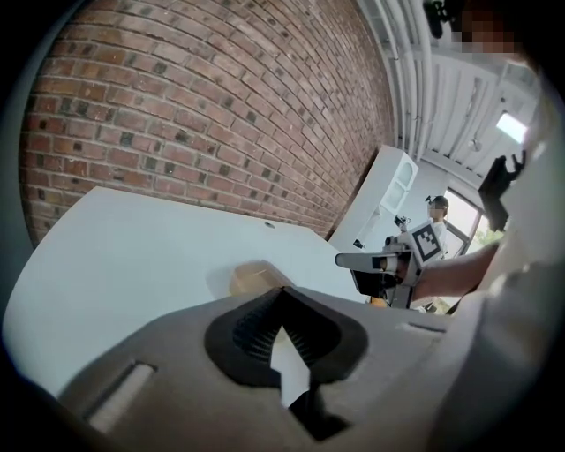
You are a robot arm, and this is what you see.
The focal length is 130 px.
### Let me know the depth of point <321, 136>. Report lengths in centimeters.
about 69cm

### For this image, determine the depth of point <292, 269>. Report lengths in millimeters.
about 428mm

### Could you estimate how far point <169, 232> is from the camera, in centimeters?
about 28cm

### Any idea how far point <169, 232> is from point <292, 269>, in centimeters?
about 38cm

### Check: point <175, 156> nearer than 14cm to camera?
no

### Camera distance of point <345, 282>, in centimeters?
about 52cm

